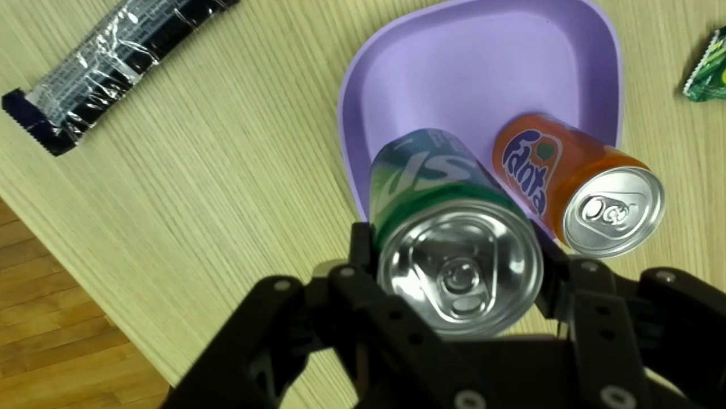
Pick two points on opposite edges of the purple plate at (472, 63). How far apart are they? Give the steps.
Actual size ≈ 18.0 cm
Opposite edges: (339, 130), (619, 47)
Size in the image = sqrt((619 - 339)^2 + (130 - 47)^2) = 292 px
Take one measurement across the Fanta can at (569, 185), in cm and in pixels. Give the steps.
Actual size ≈ 11.1 cm
Opposite edges: (494, 146), (654, 230)
Size in the image = sqrt((654 - 494)^2 + (230 - 146)^2) = 181 px
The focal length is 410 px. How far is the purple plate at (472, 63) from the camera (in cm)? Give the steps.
Distance = focal length * actual size / size in the image = 410 * 18.0 / 292 = 25.3 cm
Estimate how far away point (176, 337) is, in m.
0.37
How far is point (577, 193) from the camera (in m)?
0.21
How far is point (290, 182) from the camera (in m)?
0.31
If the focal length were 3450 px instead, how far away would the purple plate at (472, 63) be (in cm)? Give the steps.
Distance = focal length * actual size / size in the image = 3450 * 18.0 / 292 = 212.7 cm
